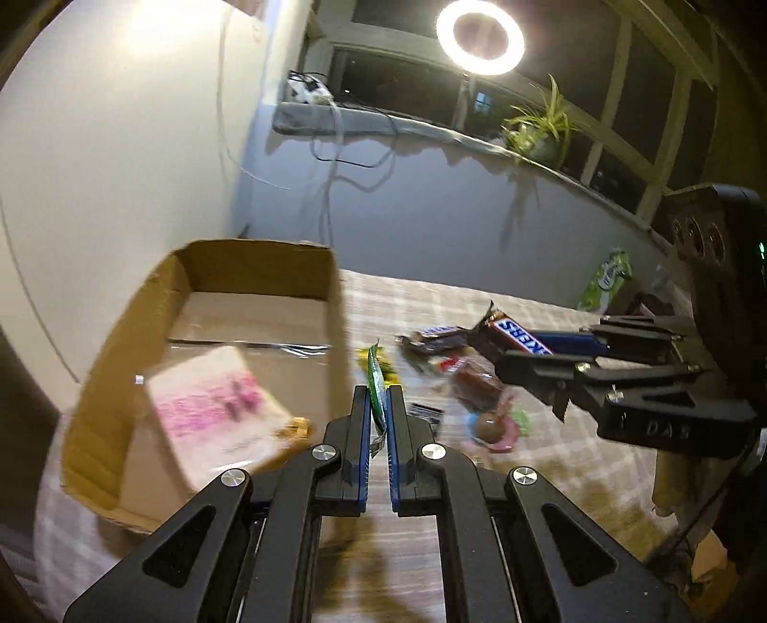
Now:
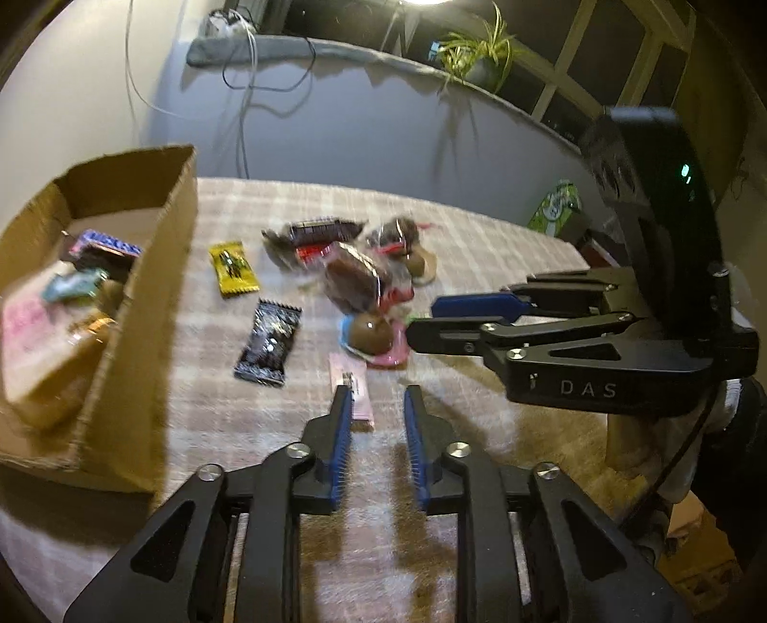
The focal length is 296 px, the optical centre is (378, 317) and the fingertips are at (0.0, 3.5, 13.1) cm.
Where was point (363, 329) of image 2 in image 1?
[485, 425]
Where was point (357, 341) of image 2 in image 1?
[481, 434]
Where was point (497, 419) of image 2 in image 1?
[568, 485]
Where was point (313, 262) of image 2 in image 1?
[447, 371]
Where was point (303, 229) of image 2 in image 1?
[435, 340]
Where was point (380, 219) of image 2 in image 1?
[478, 319]
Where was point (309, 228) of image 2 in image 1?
[439, 338]
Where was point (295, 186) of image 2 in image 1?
[407, 284]
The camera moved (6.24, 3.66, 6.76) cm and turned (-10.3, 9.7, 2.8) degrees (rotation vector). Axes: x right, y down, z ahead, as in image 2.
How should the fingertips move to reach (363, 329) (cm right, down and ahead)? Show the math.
Same point in image 1: (485, 425)
Lens distortion: too large to triangulate
Depth ≈ 17.4 cm
Right of the camera = (x - centre x) · depth / focal length = (363 - 378) · 17.4 / 296 = -0.9 cm
Down from the camera = (y - centre y) · depth / focal length = (329 - 317) · 17.4 / 296 = 0.7 cm
From the fingertips = (right, down, depth) - fingertips = (-0.9, 0.7, 17.4) - (0.0, 3.5, 13.1) = (-0.9, -2.8, 4.3) cm
Between the fingers? no
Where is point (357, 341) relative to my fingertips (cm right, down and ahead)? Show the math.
Same point in image 1: (481, 434)
Lens distortion: too large to triangulate
Depth ≈ 17.4 cm
Right of the camera = (x - centre x) · depth / focal length = (357 - 378) · 17.4 / 296 = -1.2 cm
Down from the camera = (y - centre y) · depth / focal length = (341 - 317) · 17.4 / 296 = 1.4 cm
From the fingertips = (right, down, depth) - fingertips = (-1.2, 1.4, 17.4) - (0.0, 3.5, 13.1) = (-1.2, -2.1, 4.3) cm
Between the fingers? no
